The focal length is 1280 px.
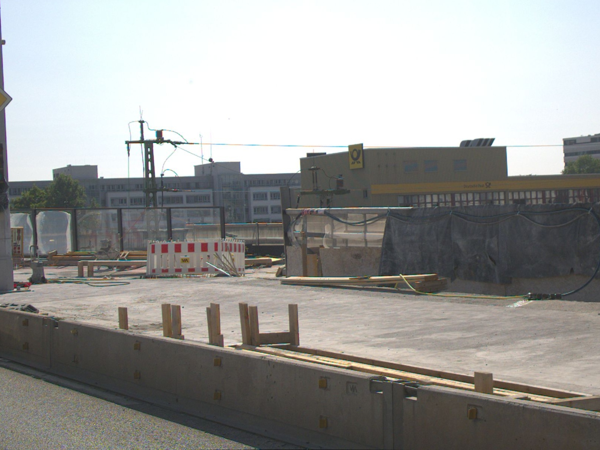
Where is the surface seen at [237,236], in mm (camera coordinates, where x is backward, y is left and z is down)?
(-45408, 2191, 402)

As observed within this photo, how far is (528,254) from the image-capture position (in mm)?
21016

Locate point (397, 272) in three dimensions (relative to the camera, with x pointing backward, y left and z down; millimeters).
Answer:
(-24194, -1833, 883)

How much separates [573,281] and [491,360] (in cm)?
718

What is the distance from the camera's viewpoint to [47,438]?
914 cm

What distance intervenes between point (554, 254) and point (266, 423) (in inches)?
485

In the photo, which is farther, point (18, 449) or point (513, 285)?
point (513, 285)

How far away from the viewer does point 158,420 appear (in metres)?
9.69

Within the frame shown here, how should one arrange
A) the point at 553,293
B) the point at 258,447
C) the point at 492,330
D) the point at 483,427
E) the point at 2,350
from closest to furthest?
the point at 483,427
the point at 258,447
the point at 2,350
the point at 492,330
the point at 553,293

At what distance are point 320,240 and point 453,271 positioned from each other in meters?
7.19

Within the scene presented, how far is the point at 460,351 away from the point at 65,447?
6398mm

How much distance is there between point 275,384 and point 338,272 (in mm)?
17643

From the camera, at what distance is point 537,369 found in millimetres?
12626

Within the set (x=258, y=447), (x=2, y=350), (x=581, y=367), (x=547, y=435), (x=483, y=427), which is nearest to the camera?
(x=547, y=435)

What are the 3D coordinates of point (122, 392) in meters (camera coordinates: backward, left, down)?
(-11.03, 1.52, 1.43)

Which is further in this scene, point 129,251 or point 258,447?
point 129,251

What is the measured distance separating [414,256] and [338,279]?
149 cm

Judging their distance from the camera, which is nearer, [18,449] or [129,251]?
[18,449]

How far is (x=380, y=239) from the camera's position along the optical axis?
24931 mm

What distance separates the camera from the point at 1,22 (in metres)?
27.5

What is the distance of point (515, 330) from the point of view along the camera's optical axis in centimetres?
1558

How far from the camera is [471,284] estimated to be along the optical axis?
22.5 m

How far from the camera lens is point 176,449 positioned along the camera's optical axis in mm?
8529
